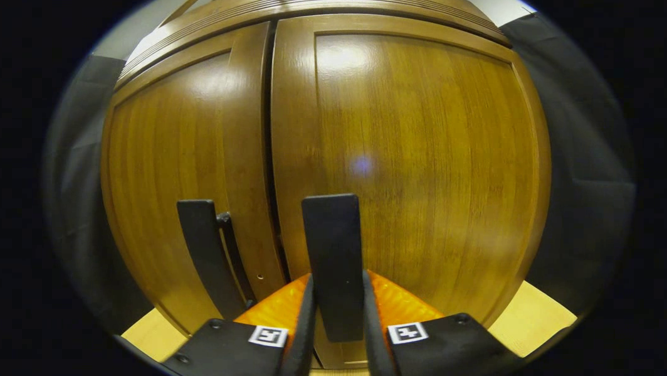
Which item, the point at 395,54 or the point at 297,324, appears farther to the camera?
the point at 395,54

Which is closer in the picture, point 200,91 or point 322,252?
point 322,252

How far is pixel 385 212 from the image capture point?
0.484 feet

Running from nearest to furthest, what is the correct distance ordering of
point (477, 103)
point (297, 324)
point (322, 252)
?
point (297, 324)
point (322, 252)
point (477, 103)

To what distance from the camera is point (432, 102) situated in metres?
0.133

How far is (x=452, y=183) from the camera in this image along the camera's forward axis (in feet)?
0.471

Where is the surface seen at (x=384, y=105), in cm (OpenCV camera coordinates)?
(3.8, -7.0, 13.4)

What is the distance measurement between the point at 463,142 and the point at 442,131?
23mm

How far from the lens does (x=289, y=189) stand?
4.84 inches

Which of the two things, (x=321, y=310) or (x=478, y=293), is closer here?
(x=321, y=310)

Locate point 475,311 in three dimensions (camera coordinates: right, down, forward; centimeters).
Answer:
(19.3, 19.0, 16.9)

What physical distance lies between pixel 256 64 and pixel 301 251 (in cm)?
15.1

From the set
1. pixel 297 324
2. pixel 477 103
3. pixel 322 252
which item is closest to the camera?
pixel 297 324

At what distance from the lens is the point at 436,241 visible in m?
0.151

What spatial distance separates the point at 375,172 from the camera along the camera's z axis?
0.143 meters

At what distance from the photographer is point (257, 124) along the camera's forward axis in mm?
115

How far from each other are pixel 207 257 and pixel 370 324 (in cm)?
10.2

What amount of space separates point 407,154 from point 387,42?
0.116 meters

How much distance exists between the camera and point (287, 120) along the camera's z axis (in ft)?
0.384

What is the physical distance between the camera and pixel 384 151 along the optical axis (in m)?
0.140

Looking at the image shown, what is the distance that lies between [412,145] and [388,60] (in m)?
0.084

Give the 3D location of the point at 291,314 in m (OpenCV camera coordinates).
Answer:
(-0.021, 0.071, 0.078)

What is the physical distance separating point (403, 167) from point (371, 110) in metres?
0.054
